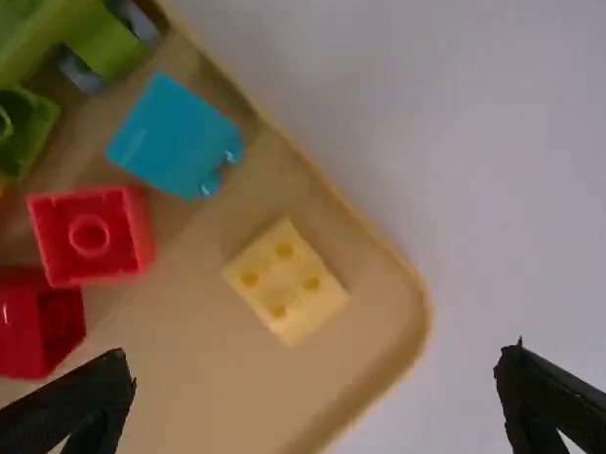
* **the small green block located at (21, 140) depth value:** 0.137 m
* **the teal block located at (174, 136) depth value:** 0.127 m
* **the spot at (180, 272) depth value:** 0.161 m
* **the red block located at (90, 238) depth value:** 0.136 m
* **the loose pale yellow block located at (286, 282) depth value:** 0.148 m
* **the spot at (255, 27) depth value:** 0.152 m
